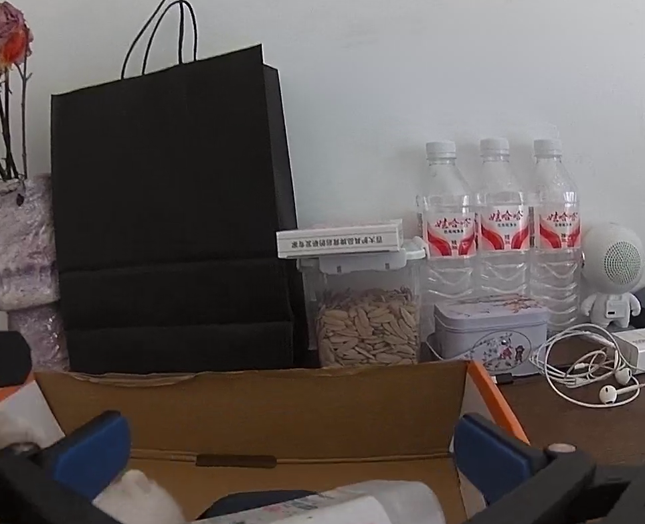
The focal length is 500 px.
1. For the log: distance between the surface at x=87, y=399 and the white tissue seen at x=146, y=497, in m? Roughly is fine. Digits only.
0.17
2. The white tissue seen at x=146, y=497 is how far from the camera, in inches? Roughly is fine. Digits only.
7
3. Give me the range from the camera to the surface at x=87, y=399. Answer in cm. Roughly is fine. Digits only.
33
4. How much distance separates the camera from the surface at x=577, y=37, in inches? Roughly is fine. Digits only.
20
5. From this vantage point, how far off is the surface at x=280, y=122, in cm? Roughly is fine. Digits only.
47
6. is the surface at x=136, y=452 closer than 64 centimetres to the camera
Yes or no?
Yes
